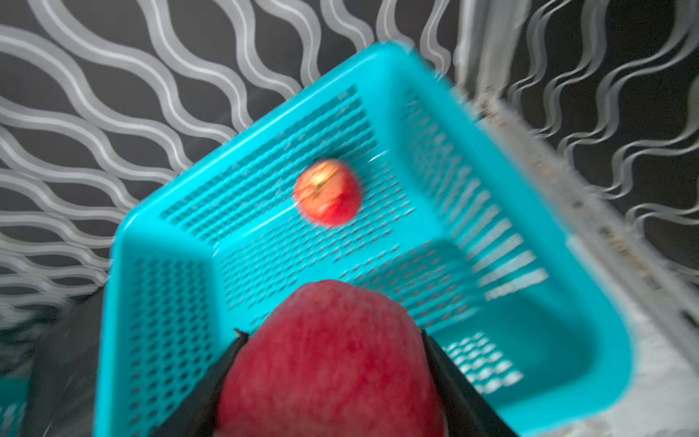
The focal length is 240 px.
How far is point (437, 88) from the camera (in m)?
0.187
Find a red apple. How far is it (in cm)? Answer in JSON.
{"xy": [328, 188], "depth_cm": 24.1}
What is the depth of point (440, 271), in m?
0.235
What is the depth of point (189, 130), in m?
0.238
